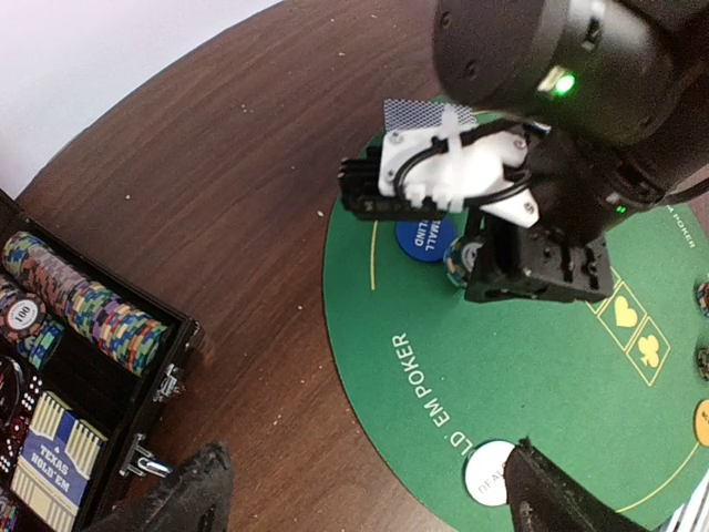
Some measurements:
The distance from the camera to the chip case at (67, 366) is 0.22 metres.
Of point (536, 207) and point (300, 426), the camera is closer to point (536, 207).
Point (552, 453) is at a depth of 0.24 metres.
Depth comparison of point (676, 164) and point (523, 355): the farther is point (523, 355).
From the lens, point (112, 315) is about 0.20 metres away.
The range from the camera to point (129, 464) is 0.18 metres.
